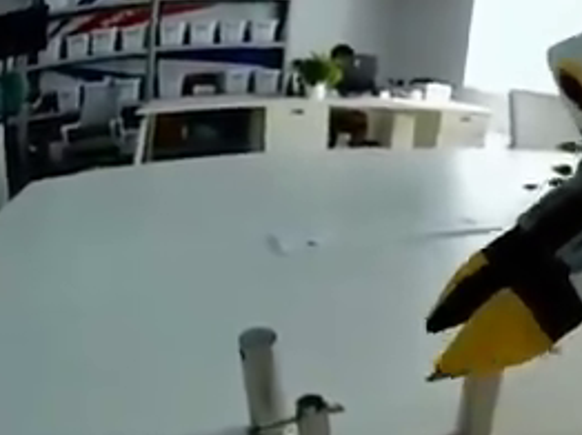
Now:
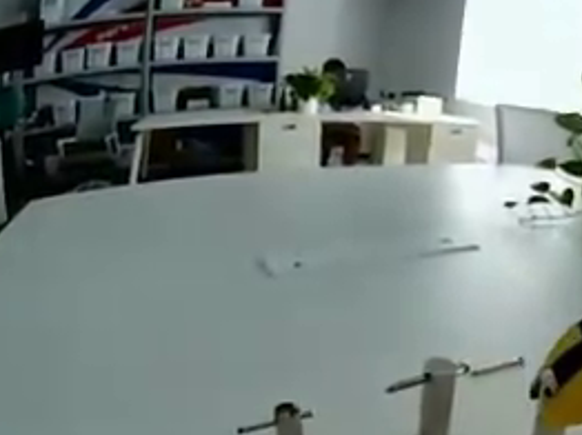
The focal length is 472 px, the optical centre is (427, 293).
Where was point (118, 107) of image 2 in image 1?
[123, 93]
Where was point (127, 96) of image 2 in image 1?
[132, 82]
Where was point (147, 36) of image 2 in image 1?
[153, 22]
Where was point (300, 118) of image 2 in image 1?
[308, 104]
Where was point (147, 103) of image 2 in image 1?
[152, 88]
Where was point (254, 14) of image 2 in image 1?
[261, 0]
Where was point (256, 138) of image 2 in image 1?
[263, 123]
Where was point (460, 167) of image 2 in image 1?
[472, 151]
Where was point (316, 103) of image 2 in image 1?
[324, 88]
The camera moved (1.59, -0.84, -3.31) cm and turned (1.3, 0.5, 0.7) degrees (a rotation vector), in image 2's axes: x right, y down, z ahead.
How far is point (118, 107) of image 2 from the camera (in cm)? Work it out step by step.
Same point in image 1: (123, 93)
Lens distortion: too large to triangulate
Depth by eye: about 372.7 cm
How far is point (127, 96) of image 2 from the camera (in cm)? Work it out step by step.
Same point in image 1: (132, 82)
Lens distortion: too large to triangulate
Depth by eye: about 374.2 cm
